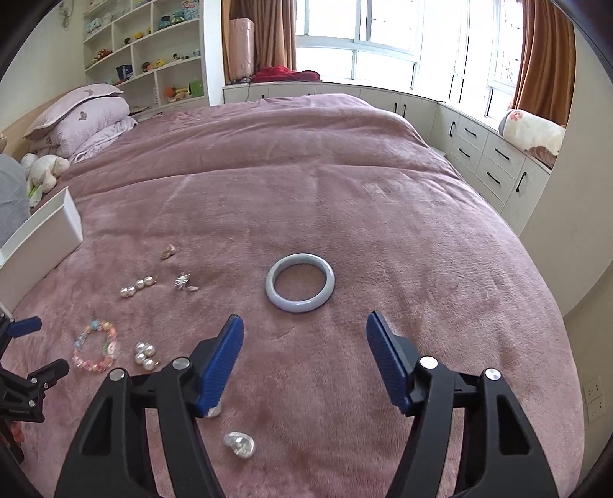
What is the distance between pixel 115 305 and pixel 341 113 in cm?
70.0

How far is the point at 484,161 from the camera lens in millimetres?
1102

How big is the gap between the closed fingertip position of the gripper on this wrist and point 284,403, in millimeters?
87

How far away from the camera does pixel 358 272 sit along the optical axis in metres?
0.246

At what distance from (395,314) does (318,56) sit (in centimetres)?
248.1

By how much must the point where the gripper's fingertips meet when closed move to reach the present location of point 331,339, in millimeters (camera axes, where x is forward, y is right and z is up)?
(66, 21, -38)

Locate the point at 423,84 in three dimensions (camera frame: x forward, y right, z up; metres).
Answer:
(1.834, 1.268, 1.855)

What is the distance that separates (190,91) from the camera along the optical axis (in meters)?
1.129

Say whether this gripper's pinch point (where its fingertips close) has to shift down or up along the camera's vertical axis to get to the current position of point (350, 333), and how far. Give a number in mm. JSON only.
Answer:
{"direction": "down", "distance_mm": 33}

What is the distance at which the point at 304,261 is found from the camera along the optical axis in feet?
0.859

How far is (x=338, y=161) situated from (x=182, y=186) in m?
0.316

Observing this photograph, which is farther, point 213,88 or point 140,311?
point 213,88

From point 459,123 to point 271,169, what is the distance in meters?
1.650

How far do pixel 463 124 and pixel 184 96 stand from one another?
6.427 feet

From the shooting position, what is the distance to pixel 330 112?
0.600 m

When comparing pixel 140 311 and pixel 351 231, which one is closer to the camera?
pixel 140 311

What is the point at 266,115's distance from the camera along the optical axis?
1.929ft

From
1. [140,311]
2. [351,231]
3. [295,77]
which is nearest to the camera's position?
[140,311]

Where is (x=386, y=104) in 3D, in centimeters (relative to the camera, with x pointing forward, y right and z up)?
(152.6, 63.5, 120.3)

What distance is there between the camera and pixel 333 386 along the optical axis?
0.165 m

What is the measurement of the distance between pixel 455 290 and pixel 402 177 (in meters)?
0.267

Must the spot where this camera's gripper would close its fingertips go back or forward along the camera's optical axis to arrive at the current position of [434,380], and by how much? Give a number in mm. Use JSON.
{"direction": "back", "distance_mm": 73}

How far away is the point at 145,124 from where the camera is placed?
40.43 inches

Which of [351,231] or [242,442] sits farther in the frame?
[351,231]

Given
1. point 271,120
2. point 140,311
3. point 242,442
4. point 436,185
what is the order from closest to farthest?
point 242,442 < point 140,311 < point 436,185 < point 271,120

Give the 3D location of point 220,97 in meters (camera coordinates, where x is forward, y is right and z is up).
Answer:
(1.385, -0.643, 1.175)

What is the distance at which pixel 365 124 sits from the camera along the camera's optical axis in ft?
1.885
